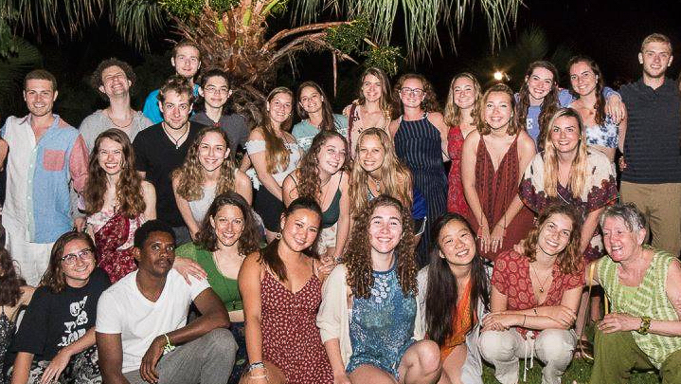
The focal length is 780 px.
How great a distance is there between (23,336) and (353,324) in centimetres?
189

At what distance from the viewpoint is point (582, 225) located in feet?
17.6

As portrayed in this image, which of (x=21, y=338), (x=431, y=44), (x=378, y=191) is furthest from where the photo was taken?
(x=431, y=44)

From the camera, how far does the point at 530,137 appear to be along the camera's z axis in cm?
587

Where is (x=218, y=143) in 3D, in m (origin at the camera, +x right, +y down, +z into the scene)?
(-0.82, -0.32, 5.16)

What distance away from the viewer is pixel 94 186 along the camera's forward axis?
507cm

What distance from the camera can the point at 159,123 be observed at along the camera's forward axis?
5.58 meters

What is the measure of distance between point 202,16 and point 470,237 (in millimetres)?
3053

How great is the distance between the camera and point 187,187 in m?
5.20

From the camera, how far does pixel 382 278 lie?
4645 mm

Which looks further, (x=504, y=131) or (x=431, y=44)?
(x=431, y=44)

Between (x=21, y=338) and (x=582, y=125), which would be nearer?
(x=21, y=338)

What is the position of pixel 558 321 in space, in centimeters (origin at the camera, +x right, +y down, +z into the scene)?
(133, 79, 485)

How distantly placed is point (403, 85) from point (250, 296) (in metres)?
2.19

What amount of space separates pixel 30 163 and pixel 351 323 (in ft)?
8.22

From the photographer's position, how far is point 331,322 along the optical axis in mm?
4513

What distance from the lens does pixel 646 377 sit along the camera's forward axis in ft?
17.6

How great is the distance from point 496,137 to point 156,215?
2.50 metres

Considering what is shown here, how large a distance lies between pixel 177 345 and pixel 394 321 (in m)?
1.27

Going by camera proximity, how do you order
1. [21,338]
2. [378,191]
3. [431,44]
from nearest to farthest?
[21,338]
[378,191]
[431,44]

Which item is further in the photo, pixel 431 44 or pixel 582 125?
pixel 431 44

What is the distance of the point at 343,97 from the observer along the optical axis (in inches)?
541

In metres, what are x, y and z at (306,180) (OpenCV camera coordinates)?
(-0.24, -0.08, 5.40)
